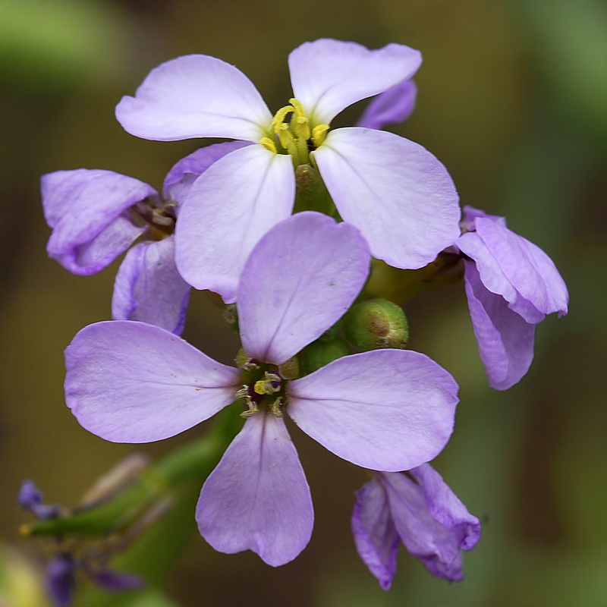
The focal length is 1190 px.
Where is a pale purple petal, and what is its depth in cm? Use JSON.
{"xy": [143, 382], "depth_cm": 6.2}
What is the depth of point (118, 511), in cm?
7.9
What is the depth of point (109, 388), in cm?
6.2
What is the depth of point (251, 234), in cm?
6.3
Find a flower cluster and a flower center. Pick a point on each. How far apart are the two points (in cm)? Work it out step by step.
Flower cluster: at (291, 297), depth ~ 6.2 cm
Flower center: at (294, 133), depth ~ 7.0 cm
Gap across the image ~ 1.0 cm
Depth gap = 7.0 - 6.2 = 0.8 cm
Total distance = sqrt(gap across the image**2 + depth gap**2) = sqrt(1.0**2 + 0.8**2) = 1.3 cm
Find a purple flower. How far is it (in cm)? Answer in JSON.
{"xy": [317, 403], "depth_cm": 6.3}
